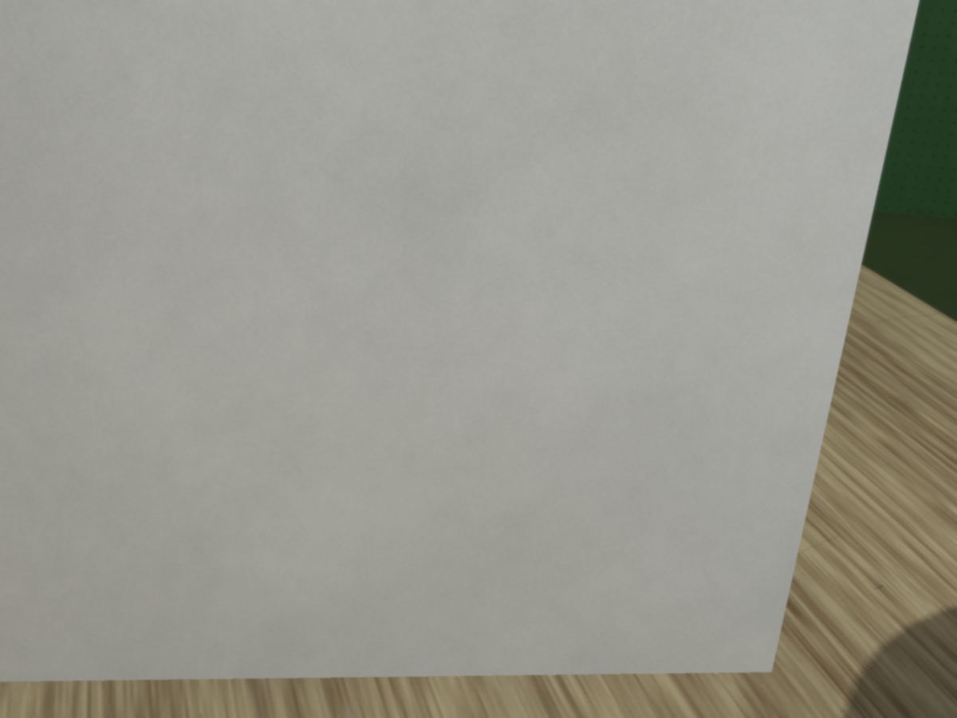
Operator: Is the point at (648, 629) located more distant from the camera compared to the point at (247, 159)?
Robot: yes
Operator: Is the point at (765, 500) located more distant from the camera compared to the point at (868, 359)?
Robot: no
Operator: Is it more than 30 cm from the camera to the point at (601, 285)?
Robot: no
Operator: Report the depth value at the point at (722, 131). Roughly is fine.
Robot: 22 cm
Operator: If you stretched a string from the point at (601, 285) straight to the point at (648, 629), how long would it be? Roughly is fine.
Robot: 10 cm
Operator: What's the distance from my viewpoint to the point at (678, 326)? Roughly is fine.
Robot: 24 cm
